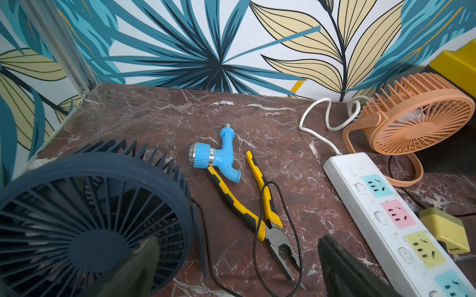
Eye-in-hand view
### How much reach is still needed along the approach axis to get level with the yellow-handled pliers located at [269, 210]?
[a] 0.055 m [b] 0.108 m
[b] 0.108 m

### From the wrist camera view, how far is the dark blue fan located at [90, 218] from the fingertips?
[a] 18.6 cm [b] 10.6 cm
[b] 10.6 cm

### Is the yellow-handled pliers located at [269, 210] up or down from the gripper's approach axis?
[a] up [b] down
[b] down

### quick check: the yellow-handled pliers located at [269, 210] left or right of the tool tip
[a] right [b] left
[a] right

